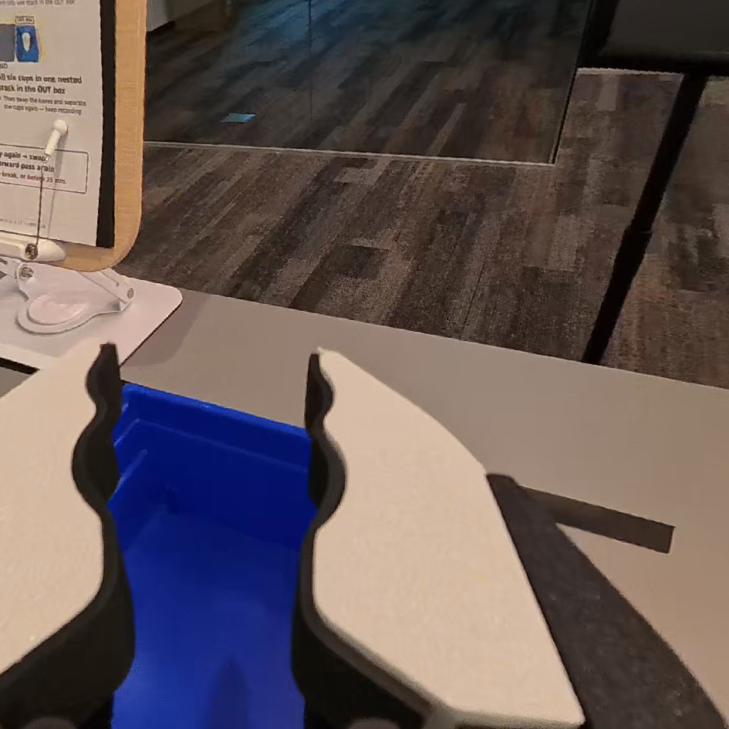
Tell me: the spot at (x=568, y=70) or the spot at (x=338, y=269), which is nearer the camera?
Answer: The spot at (x=338, y=269).
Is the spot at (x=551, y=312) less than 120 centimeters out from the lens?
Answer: No.
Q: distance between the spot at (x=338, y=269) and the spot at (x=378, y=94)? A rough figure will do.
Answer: 189 centimeters.
